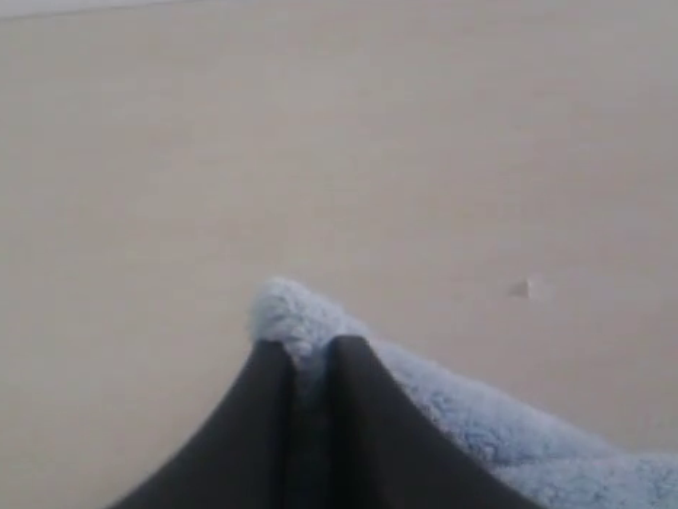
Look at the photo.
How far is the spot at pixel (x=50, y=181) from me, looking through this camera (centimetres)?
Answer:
around 58.7 cm
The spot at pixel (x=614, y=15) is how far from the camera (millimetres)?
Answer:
around 718 mm
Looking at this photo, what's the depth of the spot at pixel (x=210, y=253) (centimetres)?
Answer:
around 54.4 cm
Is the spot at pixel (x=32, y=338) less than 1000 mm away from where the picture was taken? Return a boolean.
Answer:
true
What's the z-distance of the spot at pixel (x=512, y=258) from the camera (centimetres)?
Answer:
around 54.4 cm
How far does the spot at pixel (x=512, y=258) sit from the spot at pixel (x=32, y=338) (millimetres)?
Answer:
around 353 mm
